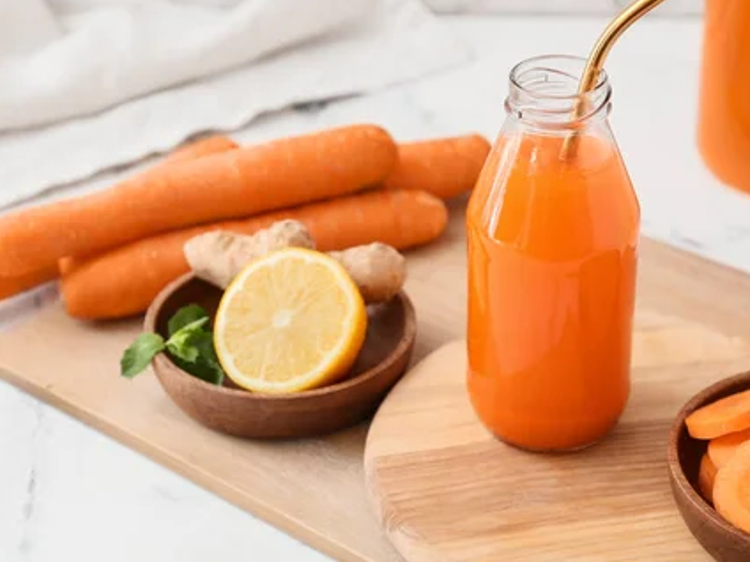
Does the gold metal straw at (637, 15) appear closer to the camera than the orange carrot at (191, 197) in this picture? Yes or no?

yes

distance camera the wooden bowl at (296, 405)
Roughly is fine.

around 86 cm

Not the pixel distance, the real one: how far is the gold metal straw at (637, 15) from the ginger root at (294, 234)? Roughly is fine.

around 20 cm

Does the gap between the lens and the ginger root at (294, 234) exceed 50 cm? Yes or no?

yes

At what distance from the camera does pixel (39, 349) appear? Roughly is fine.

around 94 cm

